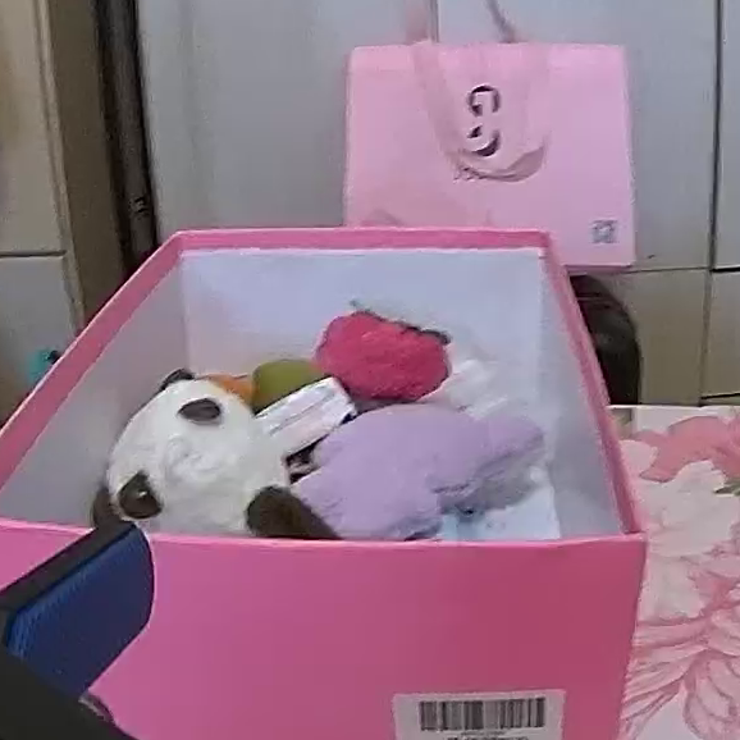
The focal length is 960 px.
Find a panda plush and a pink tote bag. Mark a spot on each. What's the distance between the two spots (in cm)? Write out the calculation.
Panda plush: pixel (197, 462), depth ≈ 36.1 cm
Pink tote bag: pixel (511, 132), depth ≈ 103.0 cm
Difference in the image plane ≈ 30.1 cm
Depth difference = 103.0 - 36.1 = 66.9 cm
Straight-line distance = √(difference in the image plane² + depth difference²) = √(30.1² + 66.9²) = 73.4 cm
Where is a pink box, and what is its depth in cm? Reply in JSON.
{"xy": [283, 665], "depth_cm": 25.3}
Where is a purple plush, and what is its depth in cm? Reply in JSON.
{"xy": [389, 474], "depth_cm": 38.5}
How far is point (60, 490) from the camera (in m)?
0.335
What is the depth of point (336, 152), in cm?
113.1
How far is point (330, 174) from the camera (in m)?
1.141
